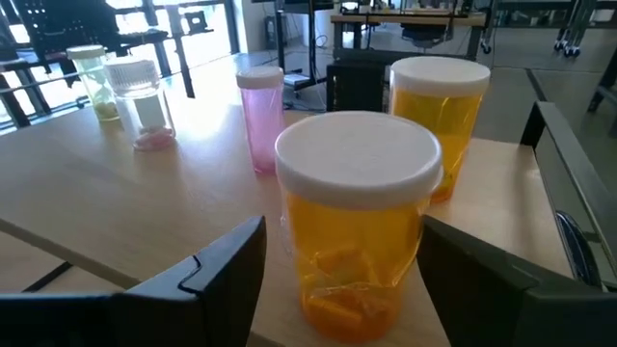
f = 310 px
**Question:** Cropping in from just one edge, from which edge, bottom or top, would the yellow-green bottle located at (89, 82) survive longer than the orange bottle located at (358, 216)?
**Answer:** bottom

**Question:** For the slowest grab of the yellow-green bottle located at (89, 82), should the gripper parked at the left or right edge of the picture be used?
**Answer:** right

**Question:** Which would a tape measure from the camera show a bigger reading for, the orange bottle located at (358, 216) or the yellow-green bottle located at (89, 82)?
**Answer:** the yellow-green bottle

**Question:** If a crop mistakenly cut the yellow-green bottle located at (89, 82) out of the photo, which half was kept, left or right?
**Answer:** right

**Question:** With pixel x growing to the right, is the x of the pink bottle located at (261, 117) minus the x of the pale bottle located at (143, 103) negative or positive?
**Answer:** positive

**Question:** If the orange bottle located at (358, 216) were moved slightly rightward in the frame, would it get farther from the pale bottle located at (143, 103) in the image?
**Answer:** yes

